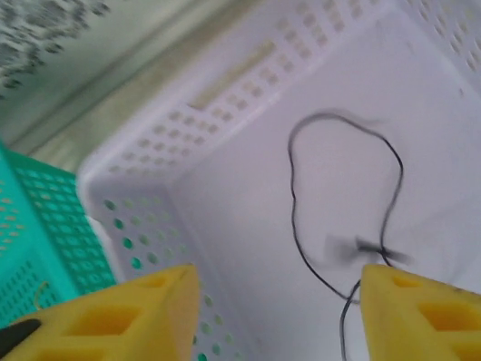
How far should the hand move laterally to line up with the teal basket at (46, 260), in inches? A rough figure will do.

Left 5 in.

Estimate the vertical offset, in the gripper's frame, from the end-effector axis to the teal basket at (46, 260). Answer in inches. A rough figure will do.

Down 3 in.

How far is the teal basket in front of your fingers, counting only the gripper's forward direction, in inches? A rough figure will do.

4 in.

